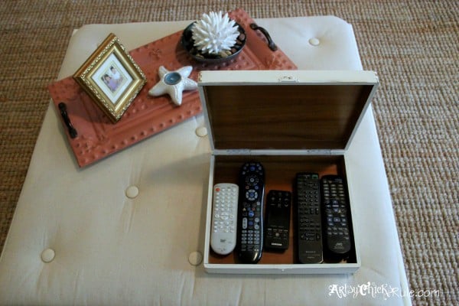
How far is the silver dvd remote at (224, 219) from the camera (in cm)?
67.3
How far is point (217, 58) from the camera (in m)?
0.897
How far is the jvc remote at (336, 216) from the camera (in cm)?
67.1
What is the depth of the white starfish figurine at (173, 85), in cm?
85.3
